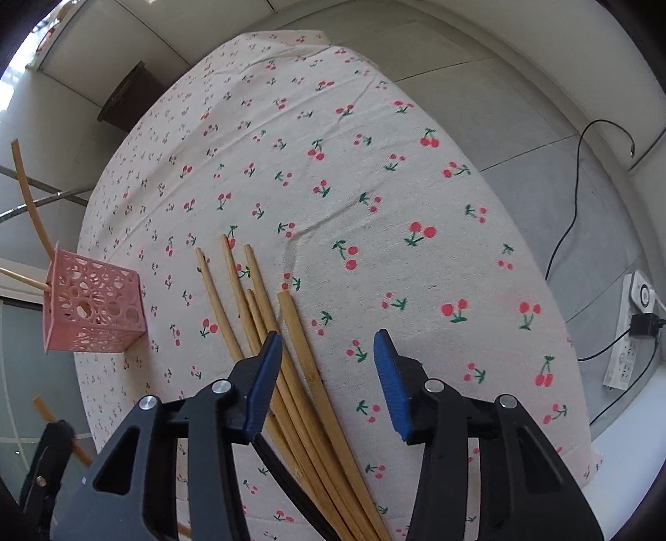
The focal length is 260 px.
Input: Tell me by how much the surface at column 136, row 138 is farther from the camera than the surface at column 440, row 396. Give it in mm. Return JSON.
Output: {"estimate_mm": 206}
Input: Tell me by how much the surface at column 457, row 272 is farther from the camera than the surface at column 475, row 406. Give it in mm. Return JSON.
Output: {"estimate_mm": 51}
Input: Tell me by how much the surface at column 136, row 125 is farther from the camera than the surface at column 508, row 303. Give it in mm. Return JSON.
Output: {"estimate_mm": 184}
Input: What depth would a depth sensor at the camera report for the surface at column 336, row 391, in mm? Return JSON.
Output: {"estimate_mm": 129}
Input: Can you measure the surface at column 457, row 272 to the surface at column 508, row 303, in mm? Return JSON.
Output: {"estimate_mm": 33}
